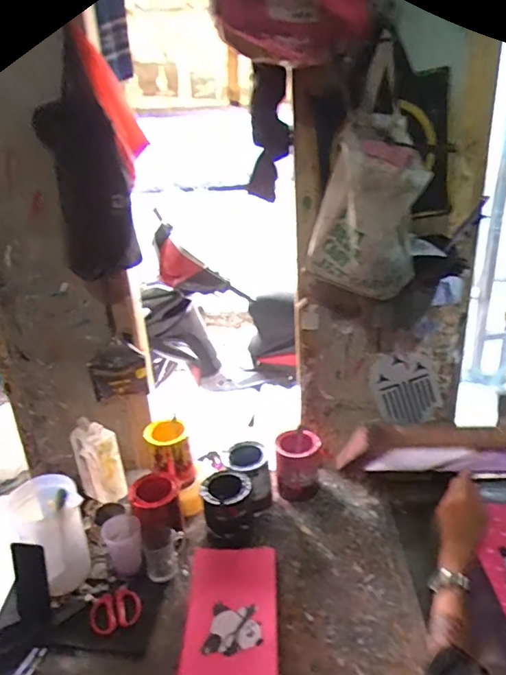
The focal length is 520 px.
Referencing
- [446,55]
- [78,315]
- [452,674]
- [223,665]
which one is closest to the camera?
[452,674]

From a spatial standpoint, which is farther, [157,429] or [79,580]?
[157,429]

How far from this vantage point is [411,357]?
1.31 metres

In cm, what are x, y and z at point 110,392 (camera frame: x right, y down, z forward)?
(-36.0, 13.7, 132.0)

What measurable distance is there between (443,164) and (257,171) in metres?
0.38

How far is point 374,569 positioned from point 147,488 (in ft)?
1.69

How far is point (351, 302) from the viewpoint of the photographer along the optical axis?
1.20 meters

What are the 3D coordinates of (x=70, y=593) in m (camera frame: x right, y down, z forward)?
(-0.371, 0.520, 1.066)

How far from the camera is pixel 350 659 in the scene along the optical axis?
928 mm

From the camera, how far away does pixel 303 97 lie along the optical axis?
101.5 centimetres

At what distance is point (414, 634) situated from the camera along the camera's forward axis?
0.96 metres

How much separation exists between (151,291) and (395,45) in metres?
1.40

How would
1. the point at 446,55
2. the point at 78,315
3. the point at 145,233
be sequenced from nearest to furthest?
the point at 446,55, the point at 78,315, the point at 145,233

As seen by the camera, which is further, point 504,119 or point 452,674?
point 504,119

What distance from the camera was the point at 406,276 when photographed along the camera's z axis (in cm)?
104.3

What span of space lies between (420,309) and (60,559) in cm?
90.5

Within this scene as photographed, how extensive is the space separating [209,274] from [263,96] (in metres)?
1.22

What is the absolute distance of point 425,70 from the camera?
99.1 centimetres

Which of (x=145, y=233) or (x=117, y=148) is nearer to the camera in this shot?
(x=117, y=148)

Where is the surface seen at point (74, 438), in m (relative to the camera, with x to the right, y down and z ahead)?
(-0.416, 0.235, 1.218)

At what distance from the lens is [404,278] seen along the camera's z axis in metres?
1.04

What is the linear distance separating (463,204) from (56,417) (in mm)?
1119

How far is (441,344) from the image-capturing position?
1.30 meters
